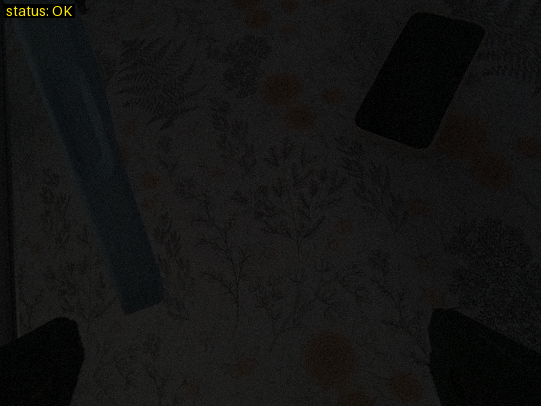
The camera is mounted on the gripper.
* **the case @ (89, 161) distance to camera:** 3.3 inches
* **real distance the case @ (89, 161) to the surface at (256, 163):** 10.7 inches
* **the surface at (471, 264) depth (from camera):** 11.3 inches
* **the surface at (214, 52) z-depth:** 16.2 inches
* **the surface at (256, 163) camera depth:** 13.8 inches
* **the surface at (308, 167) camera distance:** 13.4 inches
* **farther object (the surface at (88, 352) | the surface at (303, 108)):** The surface at (303, 108)
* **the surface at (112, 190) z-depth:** 3.4 inches
